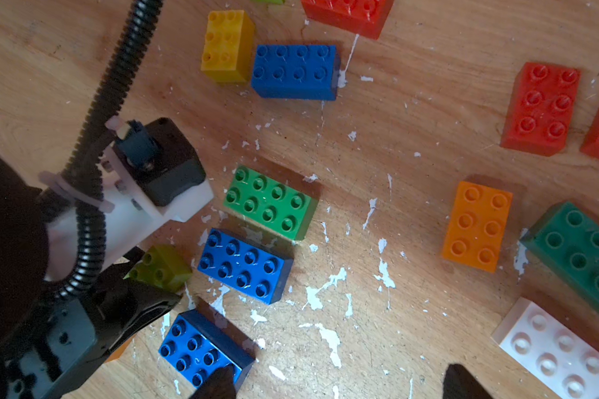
The displacement taking the orange brick near (478, 225) to the white brick near (565, 363), expressed in the camera's left/right, up/down and forward/back, is 41 millimeters to the right, 72 millimeters down and 19 millimeters back.
The side of the image the dark green brick near (594, 263) must move toward to reach the orange brick near (478, 225) is the left.
Toward the white brick near (565, 363), the dark green brick near (594, 263) must move in the image in this vertical direction: down.
The vertical direction in the picture that takes the orange brick near (478, 225) to the short red brick near (541, 109) is up.
